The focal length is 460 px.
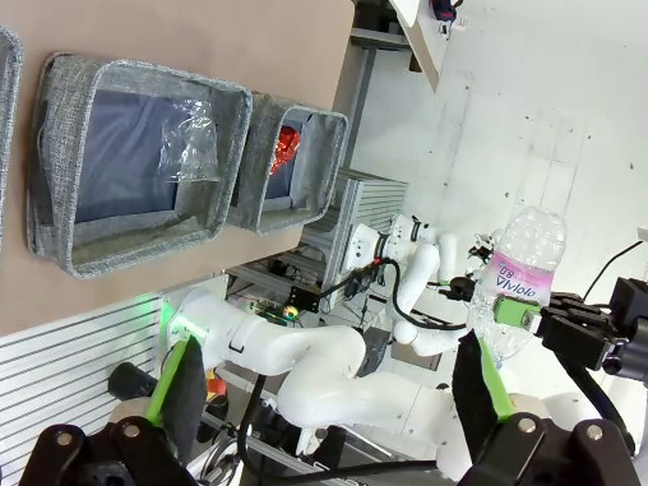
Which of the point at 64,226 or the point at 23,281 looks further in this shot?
the point at 23,281

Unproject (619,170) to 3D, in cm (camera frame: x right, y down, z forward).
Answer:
(220.6, -52.0, 293.7)

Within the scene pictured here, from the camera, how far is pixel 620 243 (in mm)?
3008

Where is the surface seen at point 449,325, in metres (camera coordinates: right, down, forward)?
(0.524, 0.346, 1.866)

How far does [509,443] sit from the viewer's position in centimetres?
8.8

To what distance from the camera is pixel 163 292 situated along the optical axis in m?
0.914

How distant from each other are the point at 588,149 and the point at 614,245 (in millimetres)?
743

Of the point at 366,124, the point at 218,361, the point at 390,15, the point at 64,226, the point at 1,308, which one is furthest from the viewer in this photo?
the point at 366,124

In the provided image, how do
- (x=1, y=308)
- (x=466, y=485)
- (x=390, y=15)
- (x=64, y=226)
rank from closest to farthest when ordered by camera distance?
(x=466, y=485), (x=64, y=226), (x=1, y=308), (x=390, y=15)

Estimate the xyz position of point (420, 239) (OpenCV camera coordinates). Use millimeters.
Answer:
(564, -21, 2671)

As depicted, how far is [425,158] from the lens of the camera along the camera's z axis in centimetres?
352.0

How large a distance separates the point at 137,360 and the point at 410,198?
2968 millimetres

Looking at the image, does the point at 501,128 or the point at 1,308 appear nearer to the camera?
the point at 1,308

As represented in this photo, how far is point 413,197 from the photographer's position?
11.777ft

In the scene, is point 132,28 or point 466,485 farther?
point 132,28

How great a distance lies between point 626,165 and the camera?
2.903 meters

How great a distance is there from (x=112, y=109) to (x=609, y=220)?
137.23 inches

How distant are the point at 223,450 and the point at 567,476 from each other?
1.231m

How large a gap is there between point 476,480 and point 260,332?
34.63 inches

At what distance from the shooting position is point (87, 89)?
13.83 inches

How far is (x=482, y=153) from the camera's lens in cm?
334.9

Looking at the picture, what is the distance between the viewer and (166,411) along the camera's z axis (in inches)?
4.09

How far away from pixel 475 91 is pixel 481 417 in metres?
3.578
